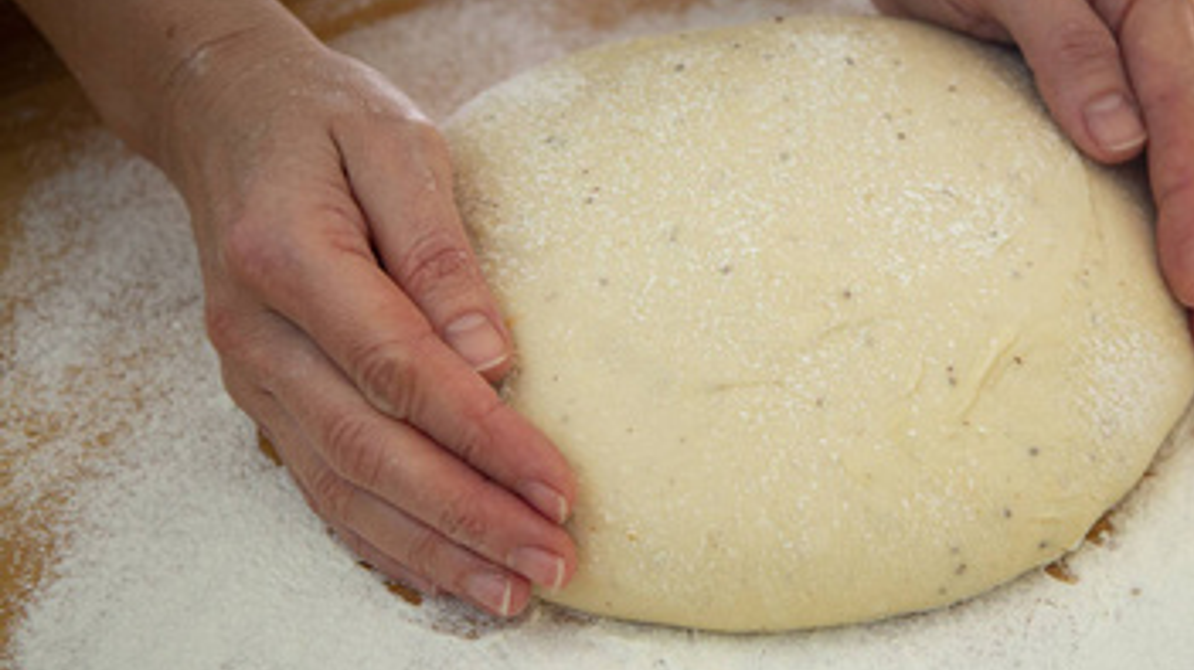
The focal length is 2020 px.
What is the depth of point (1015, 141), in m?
0.634
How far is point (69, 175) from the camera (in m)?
0.738
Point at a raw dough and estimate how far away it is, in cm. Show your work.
Position in the image: (818, 317)
Edge pixels: (464, 188), (1165, 433)
Apparent span = sqrt((1165 - 464)**2 + (433 - 188)**2) = 743 px
Real span ~ 22.0 cm
Depth = focal length * real span / apparent span = 2020 * 22.0 / 743 = 59.8 cm
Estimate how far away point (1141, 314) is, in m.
0.622
